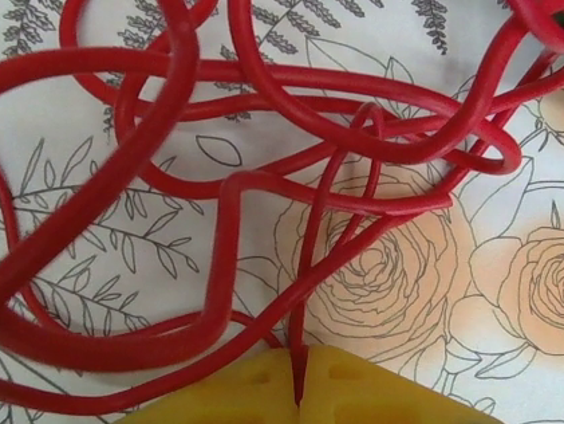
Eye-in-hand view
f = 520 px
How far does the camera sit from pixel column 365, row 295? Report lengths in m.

Estimated at 0.100 m.

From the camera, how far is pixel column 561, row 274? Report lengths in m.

0.107 m.

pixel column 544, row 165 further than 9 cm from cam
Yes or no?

Yes.

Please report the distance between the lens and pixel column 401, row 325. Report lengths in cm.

It's 10.1 cm away.

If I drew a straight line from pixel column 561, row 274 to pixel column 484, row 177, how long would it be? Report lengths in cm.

Straight line: 2.6 cm.

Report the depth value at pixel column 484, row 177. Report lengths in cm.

10.5 cm from the camera.

